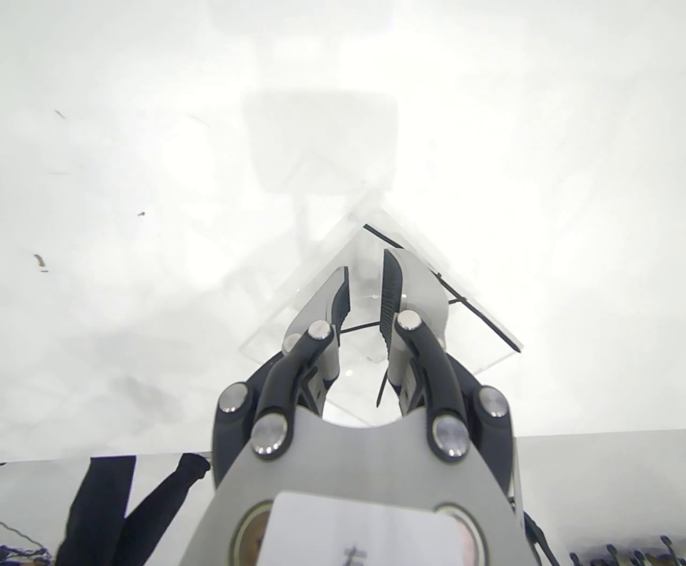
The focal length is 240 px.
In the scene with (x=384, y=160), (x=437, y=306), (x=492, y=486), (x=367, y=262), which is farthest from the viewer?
(x=367, y=262)

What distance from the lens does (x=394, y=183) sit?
11.6 cm

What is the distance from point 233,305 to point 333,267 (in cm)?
7.2

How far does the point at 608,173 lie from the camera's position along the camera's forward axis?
0.113 meters

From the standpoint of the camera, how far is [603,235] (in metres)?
0.128

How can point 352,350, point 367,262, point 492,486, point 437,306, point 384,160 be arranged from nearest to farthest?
1. point 492,486
2. point 437,306
3. point 384,160
4. point 367,262
5. point 352,350

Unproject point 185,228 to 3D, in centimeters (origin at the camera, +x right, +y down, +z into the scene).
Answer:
(-9.6, -1.9, 12.8)

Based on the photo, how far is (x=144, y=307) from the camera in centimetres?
15.3

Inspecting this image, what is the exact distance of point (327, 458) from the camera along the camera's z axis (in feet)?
0.183

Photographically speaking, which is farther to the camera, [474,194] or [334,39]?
[474,194]

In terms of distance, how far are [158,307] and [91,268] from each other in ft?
0.130

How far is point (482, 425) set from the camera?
6.3 centimetres

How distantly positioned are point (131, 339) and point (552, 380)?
1.016 feet

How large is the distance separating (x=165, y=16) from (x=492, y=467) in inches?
7.02

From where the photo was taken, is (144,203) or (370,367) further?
(370,367)

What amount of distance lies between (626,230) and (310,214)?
16.7 cm

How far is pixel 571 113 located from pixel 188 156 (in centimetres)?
17.0

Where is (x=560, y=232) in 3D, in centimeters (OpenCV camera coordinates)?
(10.5, -1.7, 12.8)

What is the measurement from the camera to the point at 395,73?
0.313ft

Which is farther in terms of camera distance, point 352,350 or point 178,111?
point 352,350

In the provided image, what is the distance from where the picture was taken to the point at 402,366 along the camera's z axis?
0.272 feet

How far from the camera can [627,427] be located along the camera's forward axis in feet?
0.695

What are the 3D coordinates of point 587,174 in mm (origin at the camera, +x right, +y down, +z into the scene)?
(106, -43, 113)
